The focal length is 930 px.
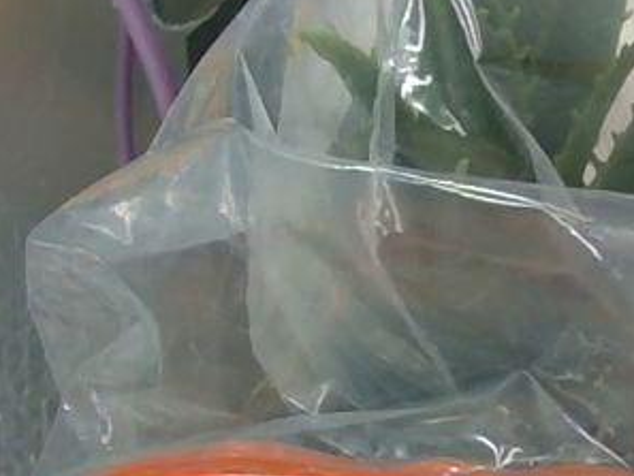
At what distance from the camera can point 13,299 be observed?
1.598 ft

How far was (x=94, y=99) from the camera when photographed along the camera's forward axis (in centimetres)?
47.7

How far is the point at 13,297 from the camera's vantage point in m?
0.488

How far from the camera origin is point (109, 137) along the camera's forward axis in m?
0.458

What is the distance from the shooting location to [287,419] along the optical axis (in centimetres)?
11.8

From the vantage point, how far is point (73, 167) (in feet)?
1.563

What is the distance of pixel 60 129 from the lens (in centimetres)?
49.6

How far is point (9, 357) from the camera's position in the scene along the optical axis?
478mm
